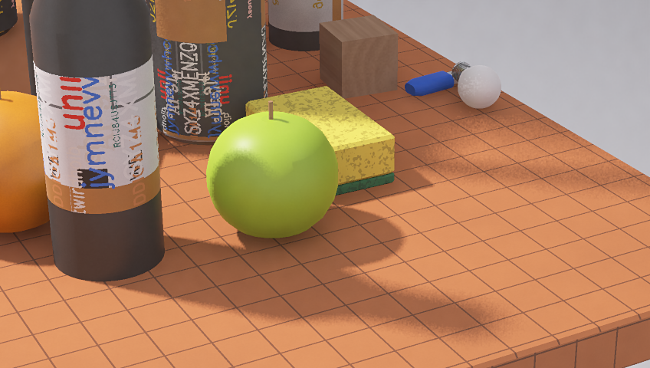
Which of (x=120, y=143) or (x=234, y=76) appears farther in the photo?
(x=234, y=76)

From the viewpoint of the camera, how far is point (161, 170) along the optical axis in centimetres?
91.5

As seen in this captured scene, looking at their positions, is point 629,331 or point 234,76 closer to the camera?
point 629,331

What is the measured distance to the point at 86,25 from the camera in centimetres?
73.2

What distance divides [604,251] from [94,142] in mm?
280

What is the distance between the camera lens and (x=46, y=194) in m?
0.813

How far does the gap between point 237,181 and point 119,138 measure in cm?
7.2

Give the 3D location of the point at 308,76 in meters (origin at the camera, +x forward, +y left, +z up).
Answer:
(1.052, 0.012, 0.075)

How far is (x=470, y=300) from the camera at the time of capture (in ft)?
2.528

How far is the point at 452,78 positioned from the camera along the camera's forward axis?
1.023 metres

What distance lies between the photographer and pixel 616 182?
35.18 inches

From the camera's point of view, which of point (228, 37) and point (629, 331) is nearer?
point (629, 331)

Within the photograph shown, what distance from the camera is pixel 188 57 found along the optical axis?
0.919 metres

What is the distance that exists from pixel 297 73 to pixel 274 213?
0.895ft

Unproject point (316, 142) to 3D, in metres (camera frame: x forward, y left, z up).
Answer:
(0.809, 0.005, 0.022)

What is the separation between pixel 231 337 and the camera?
74.0cm

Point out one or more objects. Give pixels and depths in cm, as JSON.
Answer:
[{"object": "cube", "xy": [358, 56], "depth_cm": 100.5}]

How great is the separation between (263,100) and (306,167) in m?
0.142
